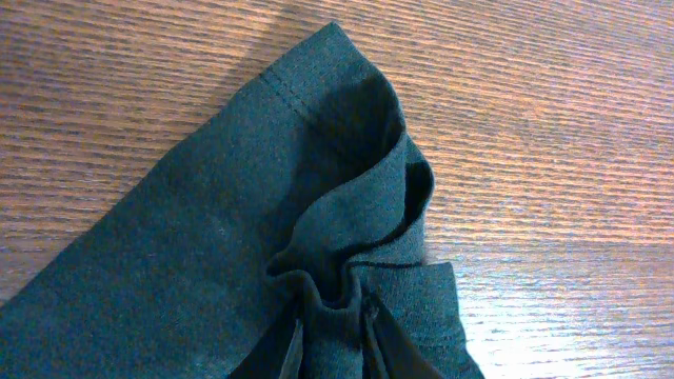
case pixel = No case in view.
